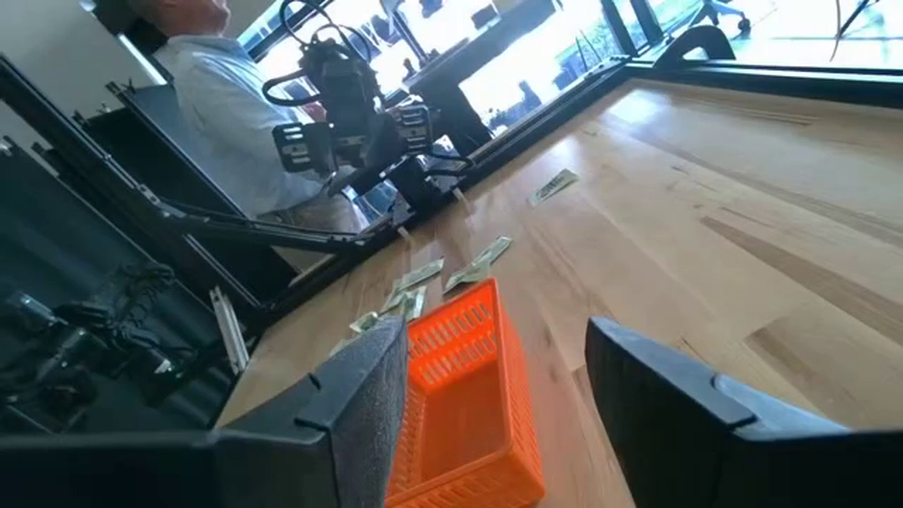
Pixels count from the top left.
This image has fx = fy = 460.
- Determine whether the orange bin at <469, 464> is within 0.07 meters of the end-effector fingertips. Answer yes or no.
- no
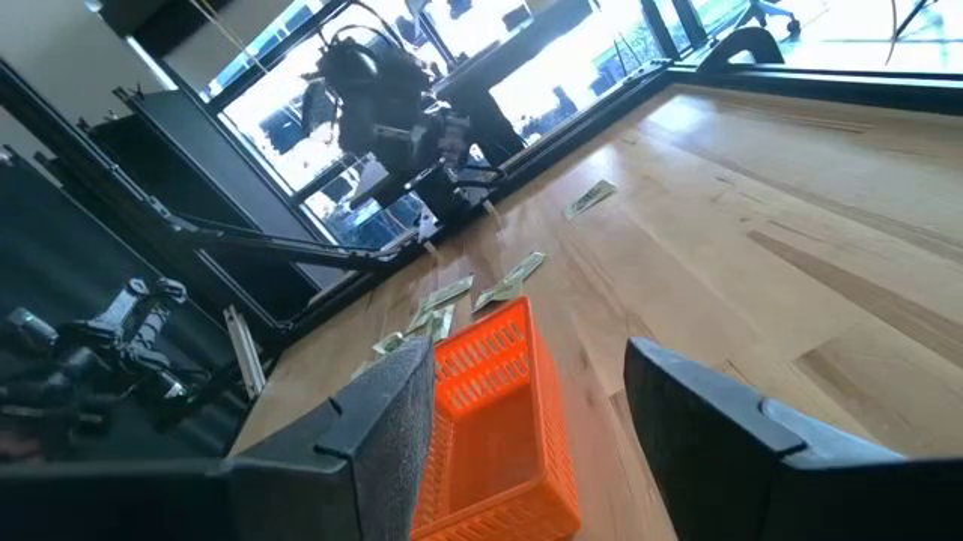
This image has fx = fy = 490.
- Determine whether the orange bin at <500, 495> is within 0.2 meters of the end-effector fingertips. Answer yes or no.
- yes
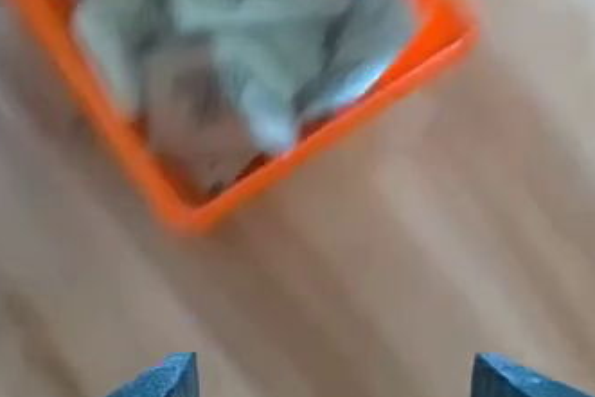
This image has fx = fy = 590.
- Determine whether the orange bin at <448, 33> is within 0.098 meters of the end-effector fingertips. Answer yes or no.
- no
